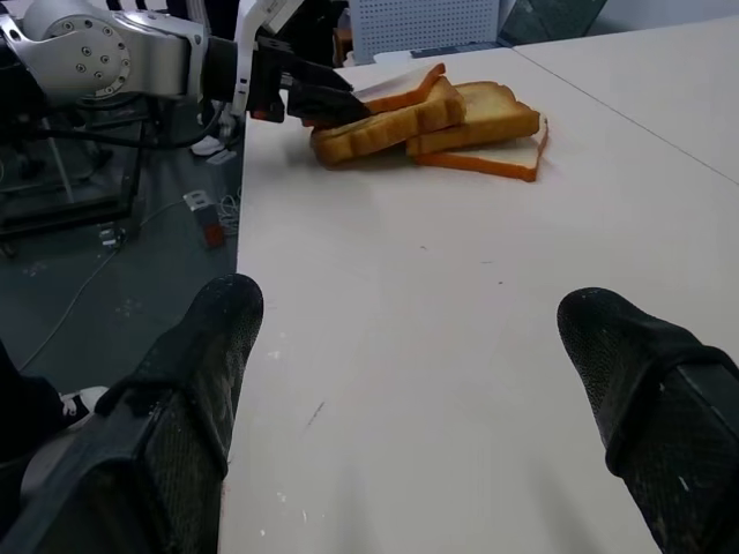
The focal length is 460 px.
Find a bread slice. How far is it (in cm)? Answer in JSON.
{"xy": [375, 133], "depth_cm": 38.8}
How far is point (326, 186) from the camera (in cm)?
39.0
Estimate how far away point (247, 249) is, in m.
0.33
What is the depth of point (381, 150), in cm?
43.5
